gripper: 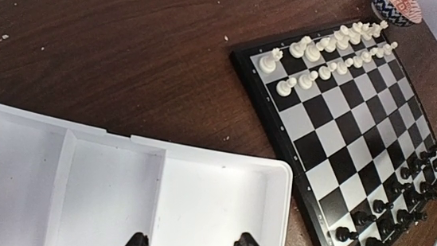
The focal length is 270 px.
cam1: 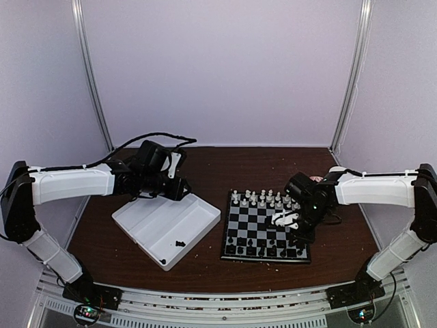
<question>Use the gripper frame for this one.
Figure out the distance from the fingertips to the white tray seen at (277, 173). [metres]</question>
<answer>About 0.149 metres from the white tray seen at (277, 173).</answer>
